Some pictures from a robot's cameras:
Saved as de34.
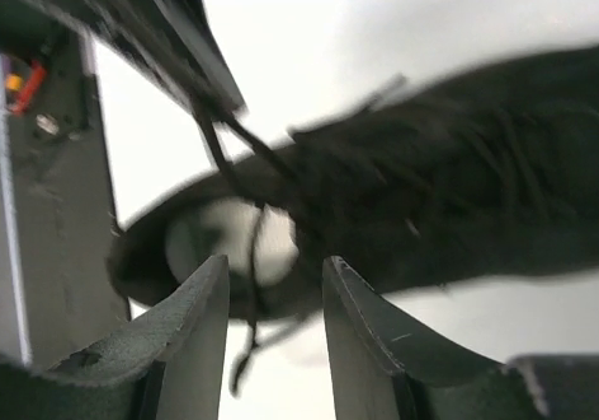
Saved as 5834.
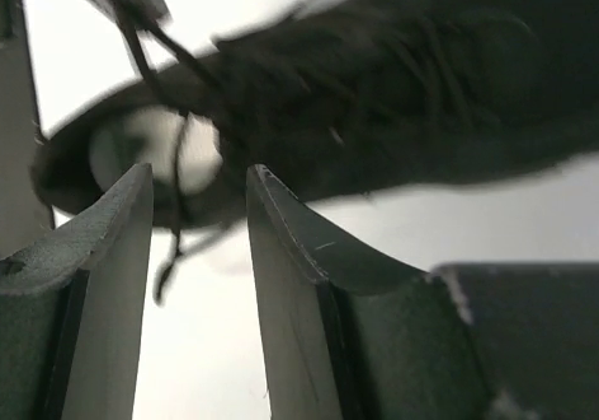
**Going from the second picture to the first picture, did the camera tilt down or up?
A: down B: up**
B: up

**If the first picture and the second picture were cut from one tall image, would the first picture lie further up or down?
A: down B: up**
B: up

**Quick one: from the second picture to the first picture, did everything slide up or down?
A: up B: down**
B: down

